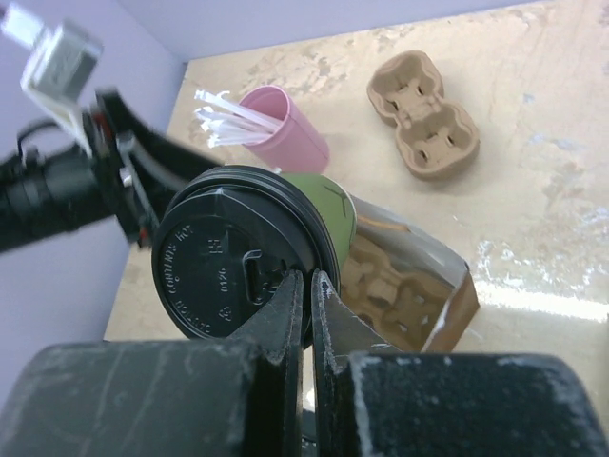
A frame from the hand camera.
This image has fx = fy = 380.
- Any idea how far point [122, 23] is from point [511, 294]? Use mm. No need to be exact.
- 936 mm.
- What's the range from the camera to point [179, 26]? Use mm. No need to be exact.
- 839 mm.
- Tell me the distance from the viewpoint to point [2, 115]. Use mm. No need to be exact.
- 641 mm.
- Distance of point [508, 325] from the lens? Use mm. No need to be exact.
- 493 mm.
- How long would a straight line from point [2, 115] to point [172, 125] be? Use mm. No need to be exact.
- 334 mm.
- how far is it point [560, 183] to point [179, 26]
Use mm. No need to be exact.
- 827 mm.
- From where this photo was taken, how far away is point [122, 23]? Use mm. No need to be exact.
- 818 mm.
